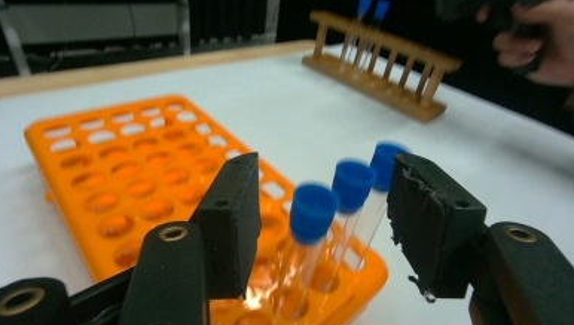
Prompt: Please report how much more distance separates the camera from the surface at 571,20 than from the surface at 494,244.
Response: The distance from the camera to the surface at 571,20 exceeds that to the surface at 494,244 by 272 mm.

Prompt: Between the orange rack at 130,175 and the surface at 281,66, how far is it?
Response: Between the surface at 281,66 and the orange rack at 130,175, the distance is 390 mm.

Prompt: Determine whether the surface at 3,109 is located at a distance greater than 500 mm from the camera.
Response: no

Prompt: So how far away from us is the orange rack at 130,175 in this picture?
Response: In camera coordinates, the orange rack at 130,175 has a depth of 210 mm.

